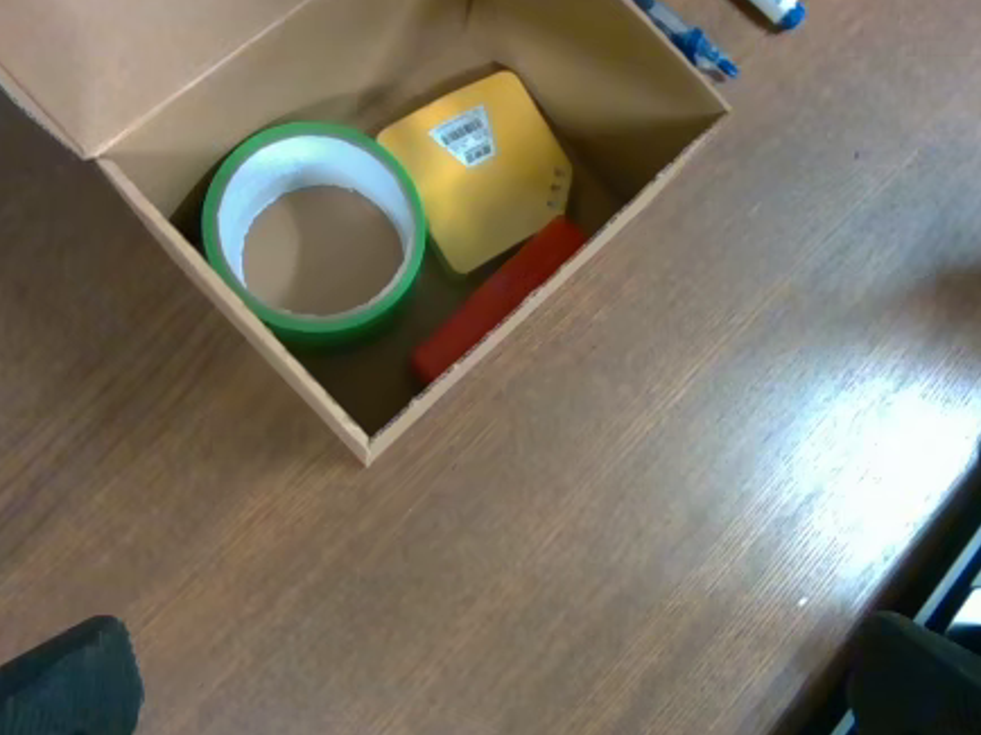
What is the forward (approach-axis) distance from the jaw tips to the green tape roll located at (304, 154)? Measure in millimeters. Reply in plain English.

The axial distance from the jaws to the green tape roll located at (304, 154) is 261mm.

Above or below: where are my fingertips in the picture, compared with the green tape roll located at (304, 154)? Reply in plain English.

In the picture, the fingertips are below the green tape roll located at (304, 154).

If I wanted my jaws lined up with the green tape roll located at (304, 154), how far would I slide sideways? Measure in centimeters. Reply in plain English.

The lateral offset of the green tape roll located at (304, 154) from the gripper fingertips is 9cm left.

